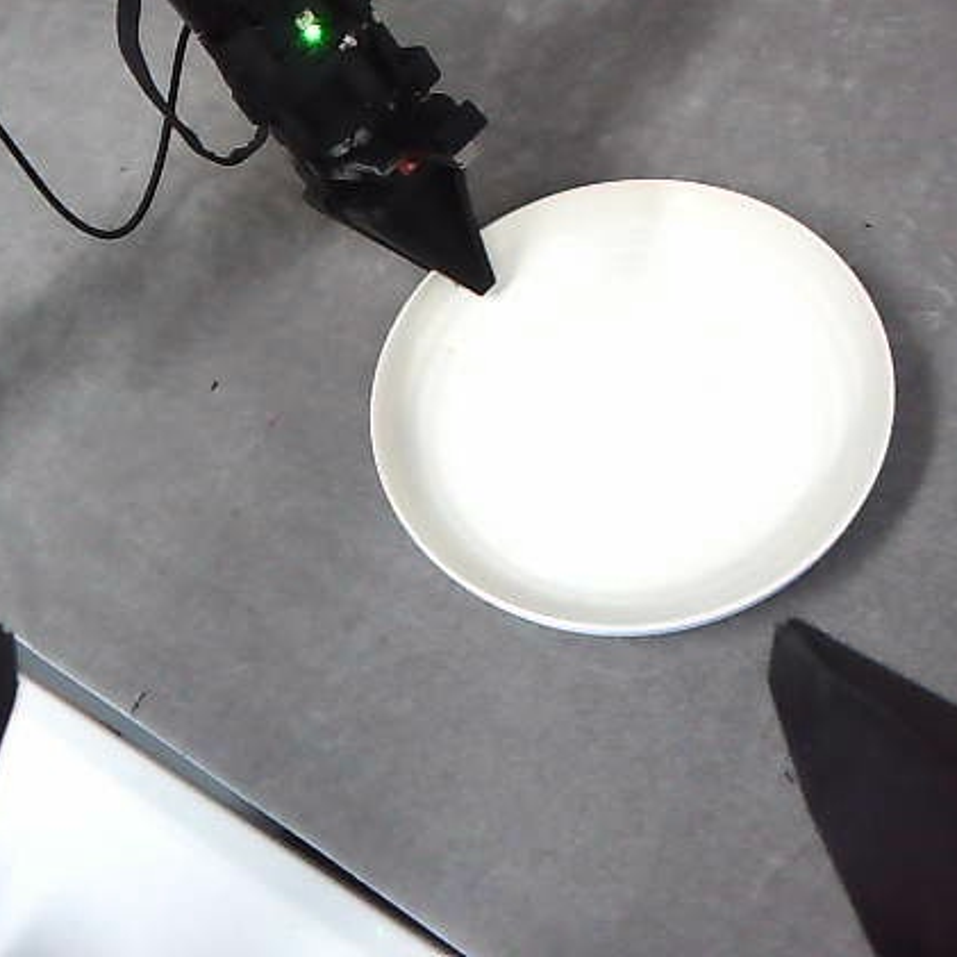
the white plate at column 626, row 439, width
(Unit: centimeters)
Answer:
21.0 cm
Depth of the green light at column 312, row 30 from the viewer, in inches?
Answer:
15.6 in
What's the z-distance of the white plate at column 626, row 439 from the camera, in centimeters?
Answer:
43.1 cm
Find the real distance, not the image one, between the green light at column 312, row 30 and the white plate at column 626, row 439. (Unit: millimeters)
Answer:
208 mm
